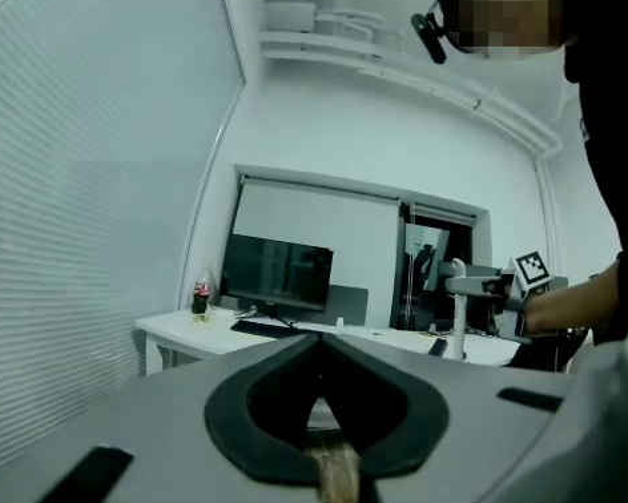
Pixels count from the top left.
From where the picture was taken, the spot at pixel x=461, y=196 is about 1407 millimetres away.
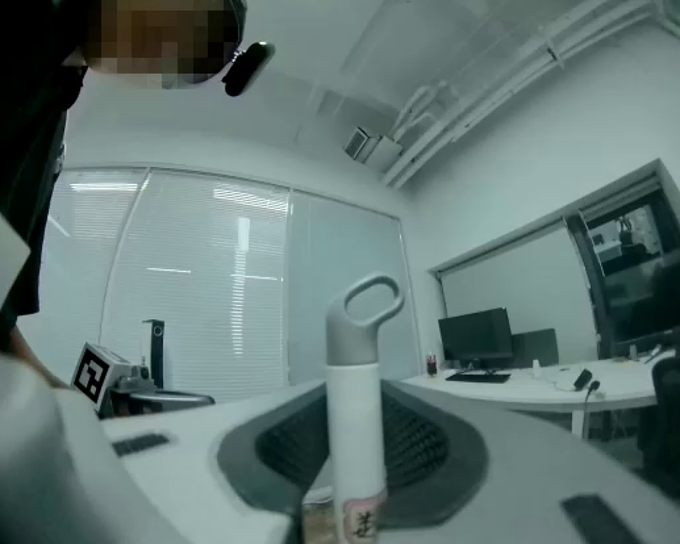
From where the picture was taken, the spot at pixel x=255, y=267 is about 1302 millimetres away.
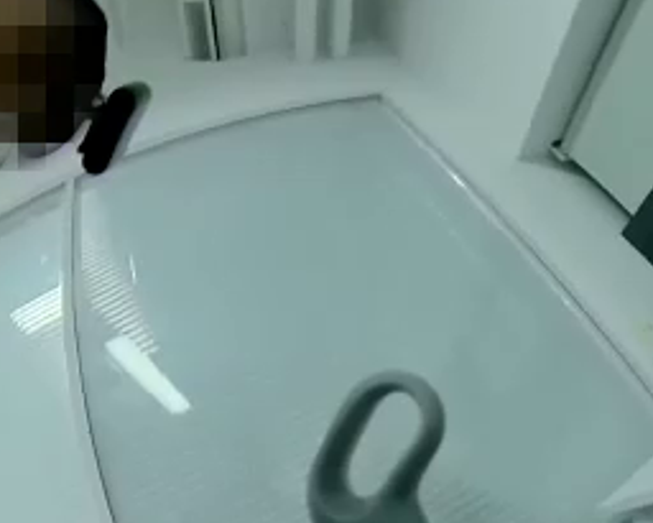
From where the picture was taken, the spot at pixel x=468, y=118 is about 1476 millimetres away.
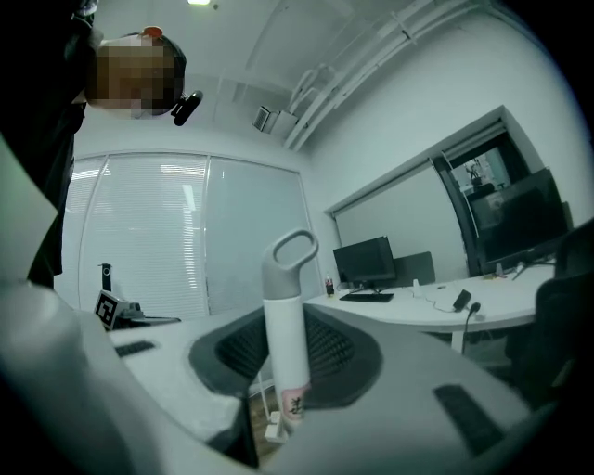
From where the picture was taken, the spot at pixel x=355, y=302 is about 957 millimetres away.
